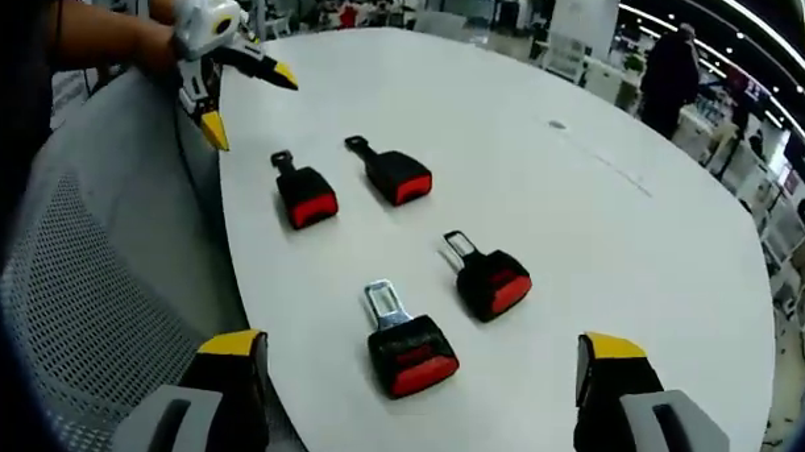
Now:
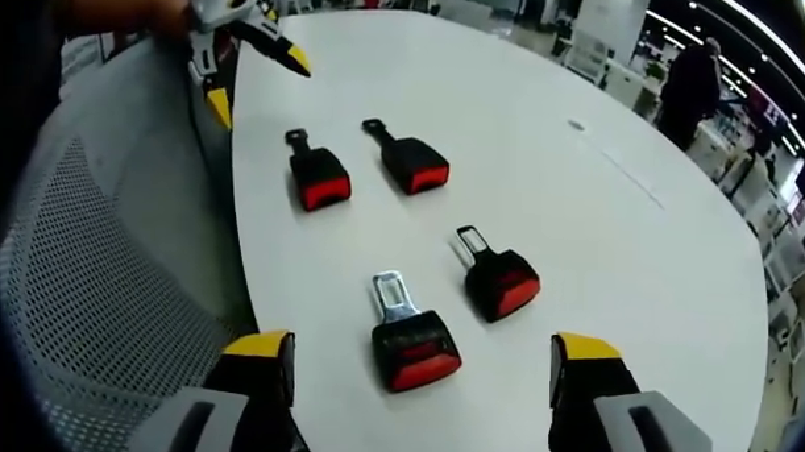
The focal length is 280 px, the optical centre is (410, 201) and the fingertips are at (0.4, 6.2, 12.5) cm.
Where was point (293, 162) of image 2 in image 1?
[279, 183]
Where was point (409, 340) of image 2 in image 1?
[403, 345]
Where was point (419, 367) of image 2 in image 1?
[416, 370]
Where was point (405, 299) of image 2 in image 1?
[397, 307]
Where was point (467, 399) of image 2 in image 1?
[469, 400]
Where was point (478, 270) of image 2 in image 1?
[468, 273]
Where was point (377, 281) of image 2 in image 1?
[369, 291]
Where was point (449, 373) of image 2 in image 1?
[448, 375]
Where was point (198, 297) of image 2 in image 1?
[195, 321]
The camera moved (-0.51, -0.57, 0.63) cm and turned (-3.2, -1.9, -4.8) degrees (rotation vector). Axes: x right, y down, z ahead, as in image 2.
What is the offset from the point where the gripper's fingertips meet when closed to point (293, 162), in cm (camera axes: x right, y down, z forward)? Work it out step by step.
Match in image 1: (279, 183)
Lens distortion: small
Without the rotation = (279, 183) rotated by (3.2, 1.9, 4.8) degrees = (292, 157)
Parallax in y = 157 - 162 = -5 px, too small to triangulate
Estimated depth ≈ 26.9 cm
Right of the camera ≈ -12.1 cm
Down from the camera ≈ -4.0 cm
Offset = (right, down, depth) - fingertips = (-12.1, -4.0, 26.9) - (0.4, 6.2, 12.5) = (-12.5, -10.2, 14.4) cm
Between the fingers? no
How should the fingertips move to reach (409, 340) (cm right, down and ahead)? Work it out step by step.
Match in image 1: (403, 345)
Lens distortion: small
Without the rotation = (403, 345) rotated by (3.2, 1.9, 4.8) degrees = (401, 325)
Parallax in y = 325 - 340 = -15 px
Pixels from centre = 325 - 201 = 124 px
Depth = (focal length * move down - pixels from centre * move ahead) / parallax = (280 * (-0.57) - 124 * 0.63) / (-15) = (-159.6 - 78.12) / (-15) = -237.72 / (-15) = 15.8 cm
Right of the camera ≈ -0.1 cm
Down from the camera ≈ 8.5 cm
Offset = (right, down, depth) - fingertips = (-0.1, 8.5, 15.8) - (0.4, 6.2, 12.5) = (-0.5, 2.3, 3.3) cm
Between the fingers? no
